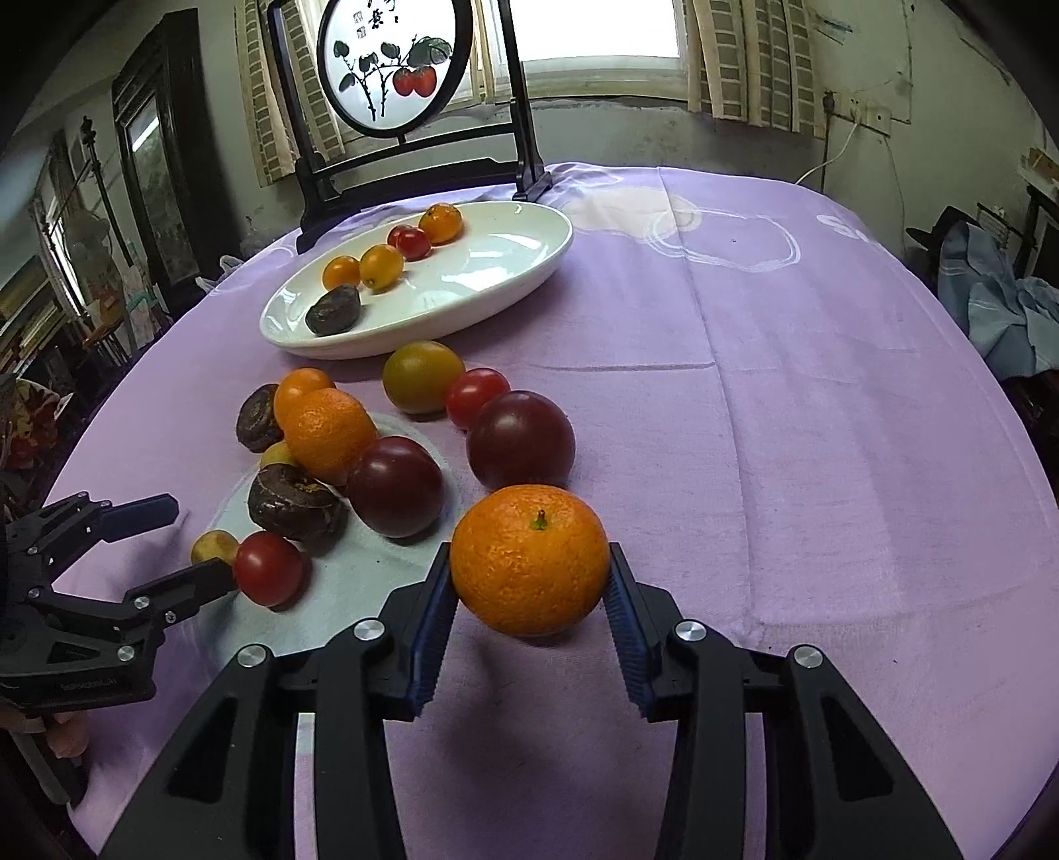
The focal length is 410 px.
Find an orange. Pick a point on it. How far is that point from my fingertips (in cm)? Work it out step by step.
Where the fingertips would meet: at (535, 562), depth ≈ 12.9 cm
Orange: at (531, 554), depth ≈ 9.4 cm
Forward = object depth - fingertip depth = 9.4 - 12.9 = -3.5 cm
Right of the fingertips ≈ -0.1 cm
Down from the fingertips ≈ -1.2 cm
Total distance = √(forward² + right² + down²) = √((-3.5)² + (-0.1)² + (-1.2)²) = 3.7 cm
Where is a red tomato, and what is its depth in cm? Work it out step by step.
Pixel: (483, 384)
Opposite edges: (449, 416), (497, 372)
Size in the image = √((497 - 449)² + (416 - 372)²) = 65 px
Physical size ≈ 3.0 cm
Depth = focal length × physical size / size in the image = 410 × 3.0 / 65 = 18.9 cm
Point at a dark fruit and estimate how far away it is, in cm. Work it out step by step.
Pixel: (520, 440)
Opposite edges: (467, 442), (574, 436)
Size in the image = √((574 - 467)² + (442 - 436)²) = 107 px
Physical size ≈ 3.9 cm
Depth = focal length × physical size / size in the image = 410 × 3.9 / 107 = 14.9 cm
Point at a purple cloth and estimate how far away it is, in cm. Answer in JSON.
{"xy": [799, 452], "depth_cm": 15.4}
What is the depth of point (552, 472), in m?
0.146
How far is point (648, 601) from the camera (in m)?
0.087
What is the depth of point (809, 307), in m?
0.223
